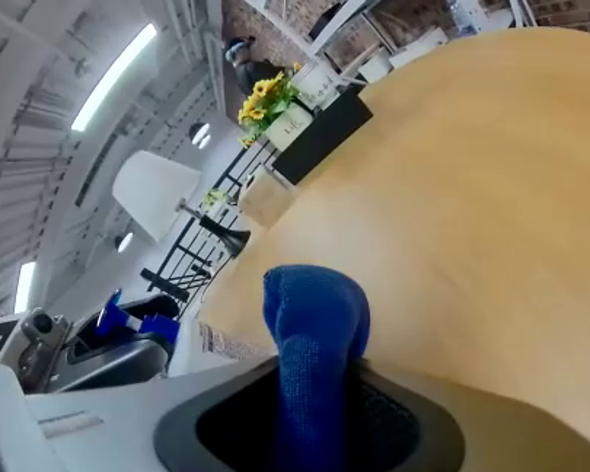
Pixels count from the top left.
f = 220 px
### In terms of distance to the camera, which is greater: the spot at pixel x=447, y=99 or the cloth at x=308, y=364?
The spot at pixel x=447, y=99, I'd say.

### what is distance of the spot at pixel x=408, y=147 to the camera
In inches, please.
It's 10.2 inches away.

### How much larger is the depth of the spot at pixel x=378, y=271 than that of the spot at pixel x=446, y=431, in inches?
6.0 inches more distance.

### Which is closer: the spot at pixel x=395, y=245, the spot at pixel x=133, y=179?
the spot at pixel x=395, y=245

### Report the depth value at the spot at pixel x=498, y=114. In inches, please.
It's 6.3 inches away.

